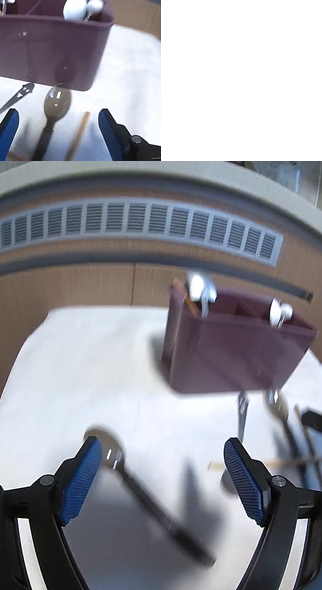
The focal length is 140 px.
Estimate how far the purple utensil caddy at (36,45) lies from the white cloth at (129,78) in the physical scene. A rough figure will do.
15 centimeters
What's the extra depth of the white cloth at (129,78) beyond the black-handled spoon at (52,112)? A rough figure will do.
6 centimeters
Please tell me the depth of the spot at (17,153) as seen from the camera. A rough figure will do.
13 centimeters
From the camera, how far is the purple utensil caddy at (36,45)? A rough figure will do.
15 centimeters
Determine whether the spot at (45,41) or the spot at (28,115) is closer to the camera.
The spot at (45,41)
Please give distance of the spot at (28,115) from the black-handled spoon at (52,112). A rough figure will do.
3 centimeters
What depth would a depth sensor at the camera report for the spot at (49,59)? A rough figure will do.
16 centimeters
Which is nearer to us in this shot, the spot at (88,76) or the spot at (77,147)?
The spot at (77,147)
